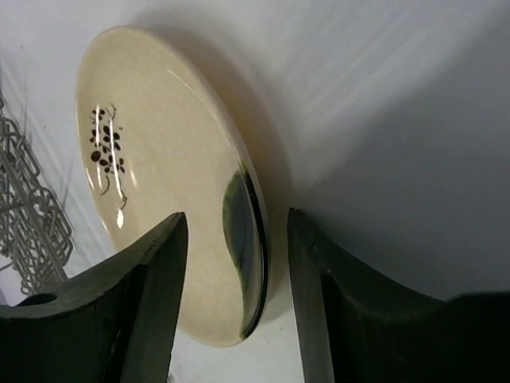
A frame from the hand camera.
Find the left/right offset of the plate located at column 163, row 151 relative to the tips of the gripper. Should be 3.8 cm left.
